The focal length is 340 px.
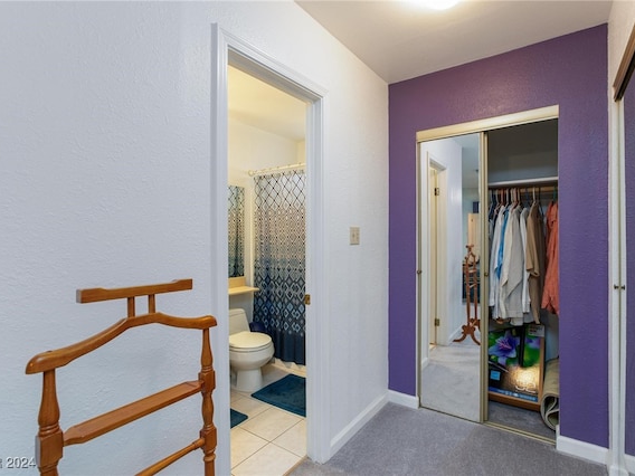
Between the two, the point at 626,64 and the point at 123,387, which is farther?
the point at 626,64

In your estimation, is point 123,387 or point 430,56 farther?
point 430,56

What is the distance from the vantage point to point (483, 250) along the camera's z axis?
226cm

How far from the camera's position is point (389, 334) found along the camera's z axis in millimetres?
2594

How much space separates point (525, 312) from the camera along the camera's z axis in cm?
226

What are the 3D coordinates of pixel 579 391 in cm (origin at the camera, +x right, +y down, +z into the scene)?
(151, 88, 189)

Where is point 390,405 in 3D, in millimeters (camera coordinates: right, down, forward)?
(559, 1267, 2539)

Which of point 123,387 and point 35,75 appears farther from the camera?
point 123,387

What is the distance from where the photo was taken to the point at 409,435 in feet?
6.97

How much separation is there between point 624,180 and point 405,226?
1264 millimetres

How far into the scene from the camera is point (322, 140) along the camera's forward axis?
1.92 m

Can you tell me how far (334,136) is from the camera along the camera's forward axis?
2.01 metres

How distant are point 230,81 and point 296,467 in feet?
8.48

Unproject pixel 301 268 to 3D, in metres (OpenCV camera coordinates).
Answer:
(-0.14, 0.28, 3.11)

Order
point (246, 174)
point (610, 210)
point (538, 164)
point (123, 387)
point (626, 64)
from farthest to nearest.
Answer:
point (246, 174) → point (538, 164) → point (610, 210) → point (626, 64) → point (123, 387)

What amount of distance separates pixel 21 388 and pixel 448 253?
7.67 feet

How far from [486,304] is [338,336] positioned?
1.05m

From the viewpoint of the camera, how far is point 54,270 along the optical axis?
95cm

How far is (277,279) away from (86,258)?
2.30 meters

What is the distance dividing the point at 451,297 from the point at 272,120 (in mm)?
2350

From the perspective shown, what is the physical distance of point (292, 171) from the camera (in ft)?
10.3

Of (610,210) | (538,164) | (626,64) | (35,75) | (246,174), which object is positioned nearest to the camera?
(35,75)

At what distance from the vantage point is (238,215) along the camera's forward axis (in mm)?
3427
